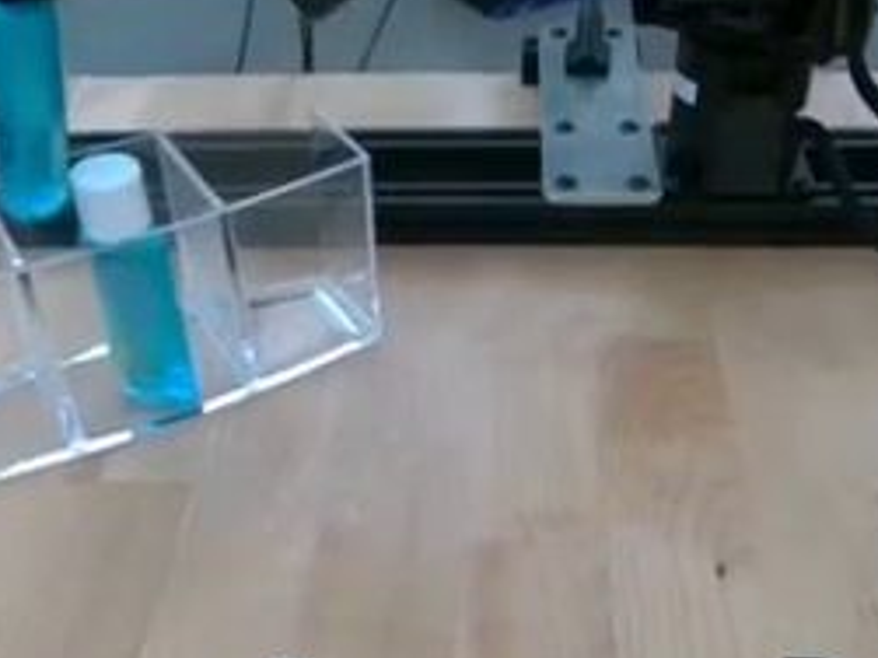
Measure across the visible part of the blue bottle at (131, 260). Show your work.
Actual size ≈ 9.1 cm
Edge pixels: (106, 156), (168, 411)
Size in pixels = √((168 − 106)² + (411 − 156)²) = 262 px
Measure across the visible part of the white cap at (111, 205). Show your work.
Actual size ≈ 2.7 cm
Edge pixels: (99, 154), (120, 239)
Size in pixels = √((120 − 99)² + (239 − 154)²) = 88 px
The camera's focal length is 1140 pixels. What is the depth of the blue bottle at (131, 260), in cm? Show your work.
Depth = focal length × actual size ÷ size in pixels = 1140 × 9.1 ÷ 262 = 39.6 cm
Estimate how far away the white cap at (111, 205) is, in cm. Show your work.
Depth = focal length × actual size ÷ size in pixels = 1140 × 2.7 ÷ 88 = 35.0 cm
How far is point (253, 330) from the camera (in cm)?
44.9
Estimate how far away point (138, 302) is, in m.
0.381
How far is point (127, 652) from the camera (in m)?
0.336
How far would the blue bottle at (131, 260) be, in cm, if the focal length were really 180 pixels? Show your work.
Depth = focal length × actual size ÷ size in pixels = 180 × 9.1 ÷ 262 = 6.3 cm
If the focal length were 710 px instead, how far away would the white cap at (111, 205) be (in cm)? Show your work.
Depth = focal length × actual size ÷ size in pixels = 710 × 2.7 ÷ 88 = 21.8 cm
